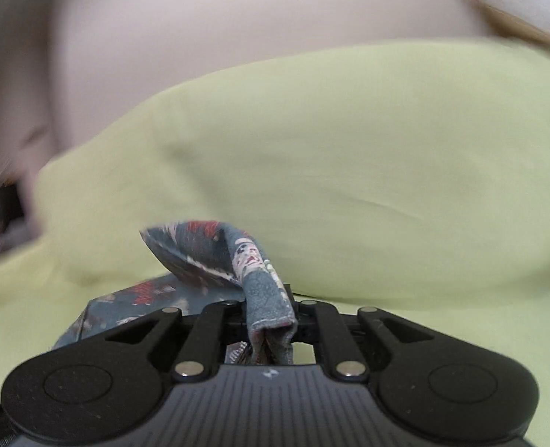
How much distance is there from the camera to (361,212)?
39.4cm

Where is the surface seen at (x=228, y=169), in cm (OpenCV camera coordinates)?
(-7.3, -8.6, 43.1)

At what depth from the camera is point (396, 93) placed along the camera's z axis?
0.33 m

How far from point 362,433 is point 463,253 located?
1.389 feet

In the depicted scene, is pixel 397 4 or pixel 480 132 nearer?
pixel 480 132

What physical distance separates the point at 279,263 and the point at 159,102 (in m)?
0.35

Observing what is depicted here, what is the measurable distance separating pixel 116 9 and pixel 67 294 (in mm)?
953

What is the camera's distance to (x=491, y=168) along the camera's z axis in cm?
30.9

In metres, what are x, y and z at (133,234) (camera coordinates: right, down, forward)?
(-0.292, 0.022, 0.522)

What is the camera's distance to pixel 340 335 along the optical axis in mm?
73

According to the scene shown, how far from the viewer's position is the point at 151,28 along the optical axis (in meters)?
0.63

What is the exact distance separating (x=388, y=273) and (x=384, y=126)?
22.1 centimetres

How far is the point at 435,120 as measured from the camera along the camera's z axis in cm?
32.1

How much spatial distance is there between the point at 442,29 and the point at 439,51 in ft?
1.09

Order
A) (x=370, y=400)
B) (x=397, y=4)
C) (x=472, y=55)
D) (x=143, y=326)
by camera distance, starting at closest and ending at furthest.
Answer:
(x=370, y=400), (x=143, y=326), (x=472, y=55), (x=397, y=4)

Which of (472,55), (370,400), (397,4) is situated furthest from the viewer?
(397,4)

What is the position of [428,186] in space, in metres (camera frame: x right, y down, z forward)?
(0.219, -0.053, 0.350)

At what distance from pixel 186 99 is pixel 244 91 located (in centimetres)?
10.5

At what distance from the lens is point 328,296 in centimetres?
45.1

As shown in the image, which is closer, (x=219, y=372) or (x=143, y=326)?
(x=219, y=372)

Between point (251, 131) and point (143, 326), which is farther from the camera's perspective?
point (251, 131)

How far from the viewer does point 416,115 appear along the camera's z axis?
32.8cm

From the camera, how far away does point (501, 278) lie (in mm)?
341
